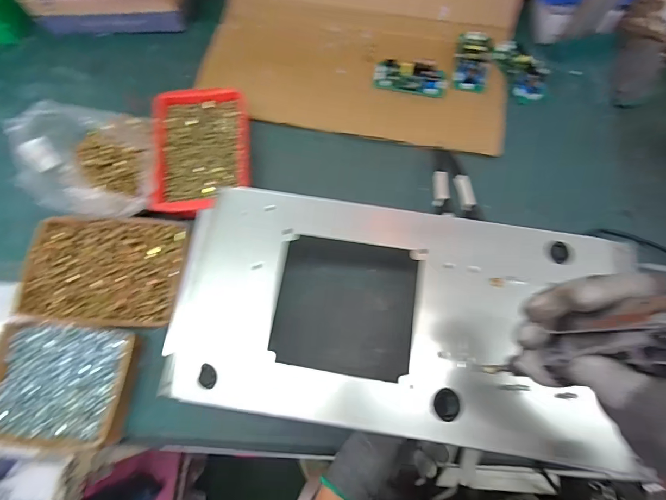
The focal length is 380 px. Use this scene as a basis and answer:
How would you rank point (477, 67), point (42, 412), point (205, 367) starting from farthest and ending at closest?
point (477, 67), point (42, 412), point (205, 367)

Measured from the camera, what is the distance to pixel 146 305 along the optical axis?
514 millimetres

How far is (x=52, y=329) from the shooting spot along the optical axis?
530mm

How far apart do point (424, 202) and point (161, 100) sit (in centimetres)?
43.9

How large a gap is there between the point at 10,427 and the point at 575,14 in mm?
999

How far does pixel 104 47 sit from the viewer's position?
692 mm

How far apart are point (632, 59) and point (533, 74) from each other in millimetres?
164

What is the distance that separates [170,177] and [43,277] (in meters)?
0.217

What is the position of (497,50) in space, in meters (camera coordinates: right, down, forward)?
(0.287, -0.349, 0.669)

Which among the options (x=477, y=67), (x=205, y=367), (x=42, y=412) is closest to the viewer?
(x=205, y=367)

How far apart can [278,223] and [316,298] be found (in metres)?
0.141

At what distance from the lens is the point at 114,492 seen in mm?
796

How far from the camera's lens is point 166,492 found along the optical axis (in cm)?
83.3

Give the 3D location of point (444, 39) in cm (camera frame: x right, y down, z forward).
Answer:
(19.6, -37.1, 67.5)

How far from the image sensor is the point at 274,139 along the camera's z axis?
0.653 m

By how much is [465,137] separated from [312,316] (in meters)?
0.365

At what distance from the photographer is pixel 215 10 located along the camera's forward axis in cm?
71.0

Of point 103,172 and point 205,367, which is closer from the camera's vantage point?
point 205,367

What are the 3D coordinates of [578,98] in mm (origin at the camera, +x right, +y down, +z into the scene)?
(415, -257, 647)

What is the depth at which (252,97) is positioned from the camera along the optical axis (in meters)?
0.639

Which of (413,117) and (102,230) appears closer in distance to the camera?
(102,230)

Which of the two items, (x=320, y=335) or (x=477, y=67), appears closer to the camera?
(x=320, y=335)

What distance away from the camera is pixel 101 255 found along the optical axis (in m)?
0.543
